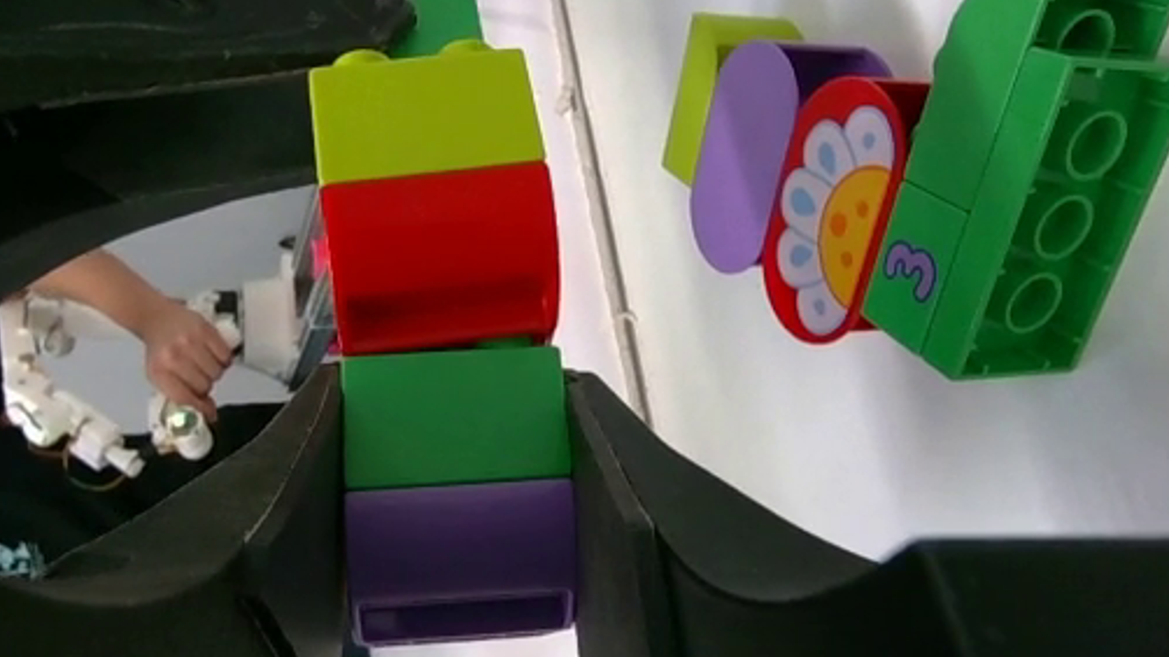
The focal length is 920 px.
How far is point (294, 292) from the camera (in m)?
1.167
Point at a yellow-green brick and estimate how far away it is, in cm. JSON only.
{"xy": [450, 112], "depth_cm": 12.8}
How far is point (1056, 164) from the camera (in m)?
0.162
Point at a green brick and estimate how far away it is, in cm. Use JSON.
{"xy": [436, 418], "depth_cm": 12.6}
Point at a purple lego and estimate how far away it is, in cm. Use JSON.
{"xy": [450, 562], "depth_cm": 12.2}
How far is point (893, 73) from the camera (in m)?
0.230
